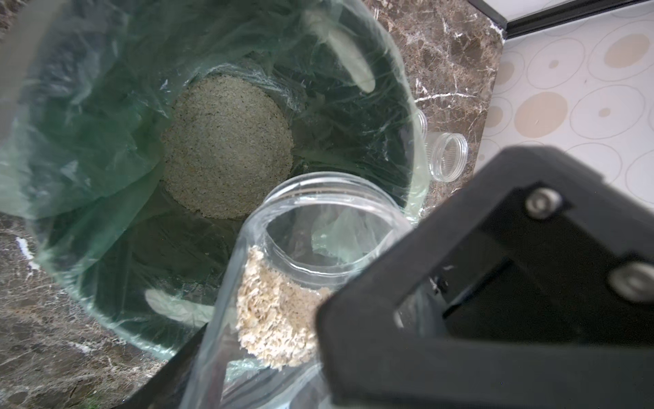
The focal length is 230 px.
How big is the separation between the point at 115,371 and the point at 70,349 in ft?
0.214

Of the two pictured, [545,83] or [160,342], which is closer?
[160,342]

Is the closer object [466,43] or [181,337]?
[181,337]

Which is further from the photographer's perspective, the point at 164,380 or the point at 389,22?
the point at 389,22

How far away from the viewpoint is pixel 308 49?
15.8cm

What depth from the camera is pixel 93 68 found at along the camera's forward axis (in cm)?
8.0

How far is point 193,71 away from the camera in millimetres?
196

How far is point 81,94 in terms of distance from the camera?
82mm

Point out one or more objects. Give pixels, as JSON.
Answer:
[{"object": "tipped jar", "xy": [282, 269]}]

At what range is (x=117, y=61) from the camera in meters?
0.087

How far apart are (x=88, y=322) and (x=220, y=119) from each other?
0.307 meters

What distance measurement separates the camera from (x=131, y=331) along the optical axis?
10.4cm

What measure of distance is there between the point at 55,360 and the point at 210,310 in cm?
33.5

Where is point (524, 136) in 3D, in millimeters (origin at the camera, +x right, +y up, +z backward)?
(546, 172, -624)

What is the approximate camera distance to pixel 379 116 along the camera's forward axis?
0.172 metres

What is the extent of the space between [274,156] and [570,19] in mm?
763

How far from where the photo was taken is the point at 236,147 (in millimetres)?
296

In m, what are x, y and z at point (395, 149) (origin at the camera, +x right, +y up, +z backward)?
(0.054, 0.039, -0.172)
